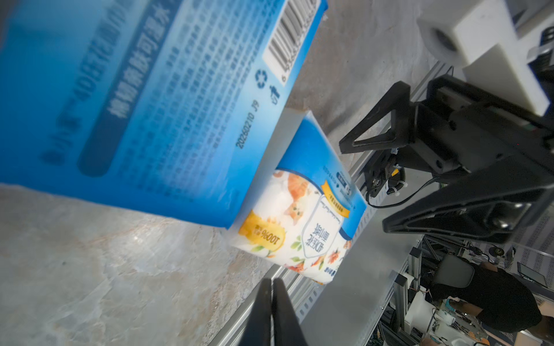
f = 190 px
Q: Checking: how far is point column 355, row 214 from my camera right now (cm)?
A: approx. 17.2 centimeters
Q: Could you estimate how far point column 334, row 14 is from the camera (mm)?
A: approx. 190 millimeters
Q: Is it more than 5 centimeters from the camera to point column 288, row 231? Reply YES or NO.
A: YES
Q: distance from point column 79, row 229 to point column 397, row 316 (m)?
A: approx. 1.009 meters
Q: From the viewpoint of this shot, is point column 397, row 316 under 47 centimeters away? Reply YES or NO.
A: NO
